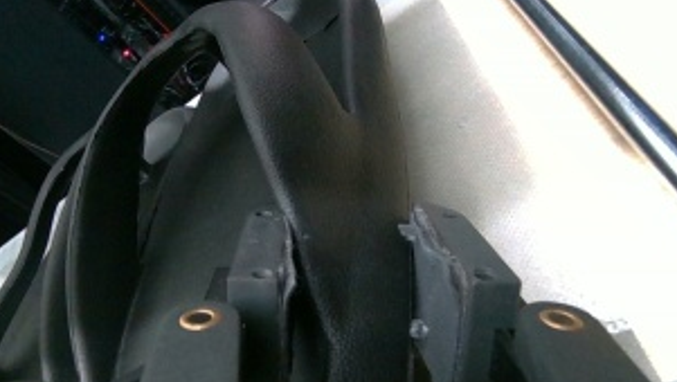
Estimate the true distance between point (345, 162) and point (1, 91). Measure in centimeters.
Approximately 166.9cm.
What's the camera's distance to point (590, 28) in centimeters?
Depth: 16.1cm.
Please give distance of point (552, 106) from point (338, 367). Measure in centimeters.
It's about 11.5cm.
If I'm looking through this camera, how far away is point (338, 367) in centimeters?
Approximately 7.3cm.
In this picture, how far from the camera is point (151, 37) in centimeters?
Around 187.9cm.
